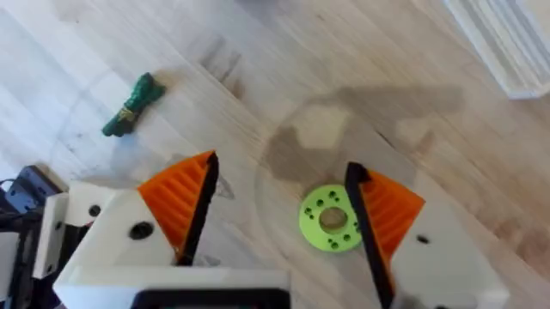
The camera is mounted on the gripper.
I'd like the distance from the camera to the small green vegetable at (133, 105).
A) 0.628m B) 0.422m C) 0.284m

B

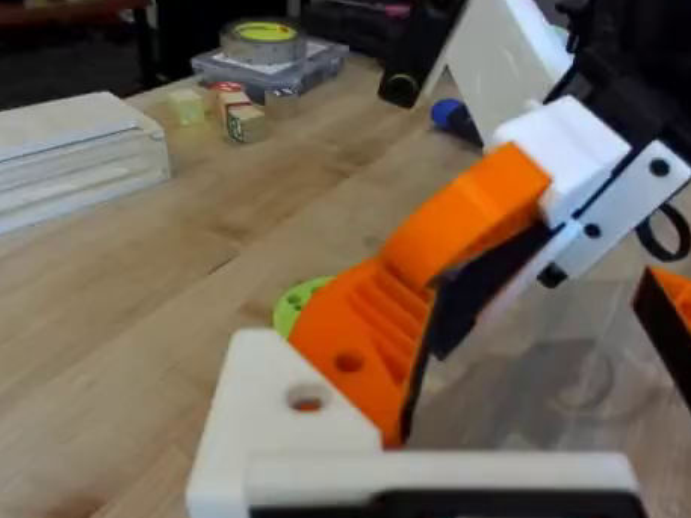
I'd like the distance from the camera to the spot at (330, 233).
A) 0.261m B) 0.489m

B

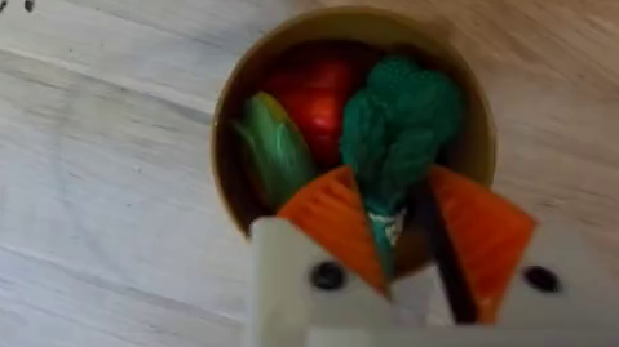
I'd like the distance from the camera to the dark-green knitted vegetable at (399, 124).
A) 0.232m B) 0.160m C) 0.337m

A

